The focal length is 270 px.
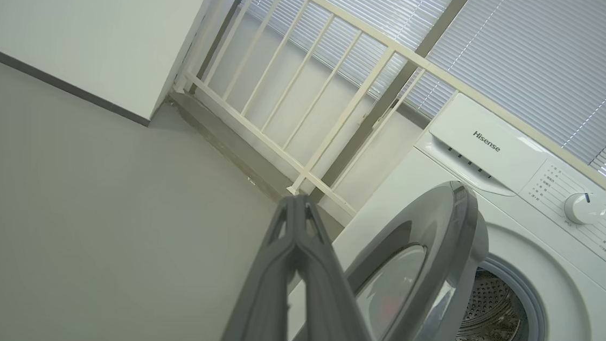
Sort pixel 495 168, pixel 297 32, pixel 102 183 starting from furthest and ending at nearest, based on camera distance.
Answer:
1. pixel 297 32
2. pixel 102 183
3. pixel 495 168

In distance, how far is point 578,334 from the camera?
427mm

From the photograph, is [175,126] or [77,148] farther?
[175,126]

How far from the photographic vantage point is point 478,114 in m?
0.45

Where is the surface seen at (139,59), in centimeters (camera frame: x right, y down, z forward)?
(-74.1, -50.3, 113.6)

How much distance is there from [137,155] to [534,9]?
1.69m

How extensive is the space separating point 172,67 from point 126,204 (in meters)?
0.70

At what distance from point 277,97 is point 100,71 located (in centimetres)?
80.5

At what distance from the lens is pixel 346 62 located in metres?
1.17

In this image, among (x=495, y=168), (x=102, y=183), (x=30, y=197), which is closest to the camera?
(x=495, y=168)

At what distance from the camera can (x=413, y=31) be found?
3.541ft

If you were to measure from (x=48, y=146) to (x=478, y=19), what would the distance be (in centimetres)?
166.1

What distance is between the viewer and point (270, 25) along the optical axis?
125.3 centimetres

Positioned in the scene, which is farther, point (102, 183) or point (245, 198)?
point (245, 198)

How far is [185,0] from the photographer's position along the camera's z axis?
107.0 cm

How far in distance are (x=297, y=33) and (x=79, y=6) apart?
0.92 metres

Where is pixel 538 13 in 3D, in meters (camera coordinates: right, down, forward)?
(0.904, -0.600, 0.916)

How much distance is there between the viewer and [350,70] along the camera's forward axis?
1.17 metres

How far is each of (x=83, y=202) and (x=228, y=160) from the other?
72.2 centimetres

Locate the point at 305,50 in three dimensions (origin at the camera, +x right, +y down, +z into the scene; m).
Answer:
(0.013, -0.575, 1.216)

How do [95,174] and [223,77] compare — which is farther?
[223,77]

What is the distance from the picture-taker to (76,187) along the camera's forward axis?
2.589 feet

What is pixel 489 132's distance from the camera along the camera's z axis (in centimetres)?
44.5
